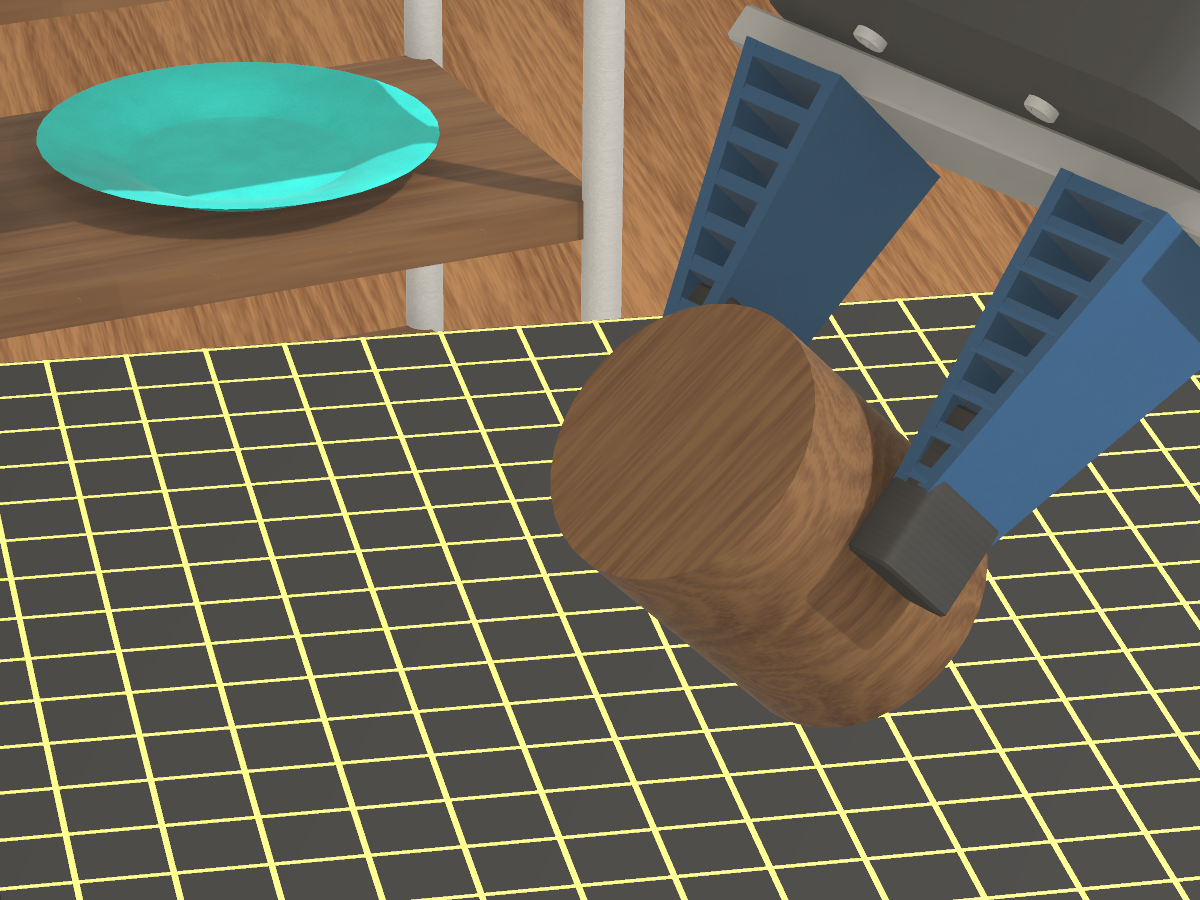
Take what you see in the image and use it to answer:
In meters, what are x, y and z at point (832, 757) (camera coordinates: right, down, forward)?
(0.041, 0.054, 0.882)

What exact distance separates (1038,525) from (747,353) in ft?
0.966

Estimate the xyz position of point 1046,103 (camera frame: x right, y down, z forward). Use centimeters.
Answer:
(6.1, -4.7, 67.9)

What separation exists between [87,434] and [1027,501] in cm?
35.5

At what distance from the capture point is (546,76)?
351.2 centimetres

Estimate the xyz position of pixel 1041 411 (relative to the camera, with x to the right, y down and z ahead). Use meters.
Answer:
(0.060, -0.005, 0.677)

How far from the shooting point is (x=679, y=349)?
0.689 m

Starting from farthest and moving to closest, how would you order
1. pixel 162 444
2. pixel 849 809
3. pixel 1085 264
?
pixel 162 444 > pixel 849 809 > pixel 1085 264

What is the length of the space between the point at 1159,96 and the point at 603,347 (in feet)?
1.271

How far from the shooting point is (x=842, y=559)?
2.230ft

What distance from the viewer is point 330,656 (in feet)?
3.003

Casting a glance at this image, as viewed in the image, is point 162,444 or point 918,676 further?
point 162,444

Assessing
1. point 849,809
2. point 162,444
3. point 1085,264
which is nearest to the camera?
point 1085,264

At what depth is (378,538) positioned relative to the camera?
0.960 m

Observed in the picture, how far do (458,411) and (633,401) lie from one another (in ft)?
1.069

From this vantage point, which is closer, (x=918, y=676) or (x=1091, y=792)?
(x=918, y=676)

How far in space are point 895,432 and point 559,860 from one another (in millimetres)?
174

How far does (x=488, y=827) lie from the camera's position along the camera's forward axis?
33.78 inches

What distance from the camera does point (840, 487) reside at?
0.676 meters

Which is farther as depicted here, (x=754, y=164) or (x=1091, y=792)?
(x=1091, y=792)

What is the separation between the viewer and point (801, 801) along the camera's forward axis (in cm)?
86.7

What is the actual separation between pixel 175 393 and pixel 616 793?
0.622ft

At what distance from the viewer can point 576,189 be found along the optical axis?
217.6cm
